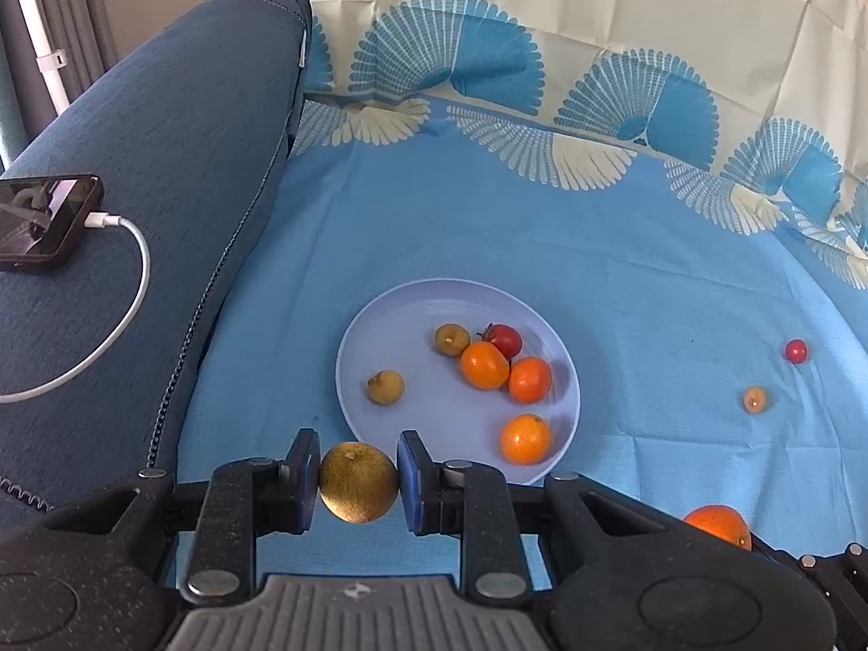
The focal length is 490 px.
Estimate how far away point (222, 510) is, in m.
0.079
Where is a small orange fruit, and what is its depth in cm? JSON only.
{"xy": [525, 436], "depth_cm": 33.5}
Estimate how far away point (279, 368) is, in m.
0.389
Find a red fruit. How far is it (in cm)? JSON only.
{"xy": [503, 336], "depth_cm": 39.6}
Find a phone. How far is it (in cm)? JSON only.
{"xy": [15, 223], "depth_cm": 24.7}
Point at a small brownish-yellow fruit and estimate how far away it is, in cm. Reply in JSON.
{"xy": [358, 475], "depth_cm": 12.6}
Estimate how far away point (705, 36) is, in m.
0.463
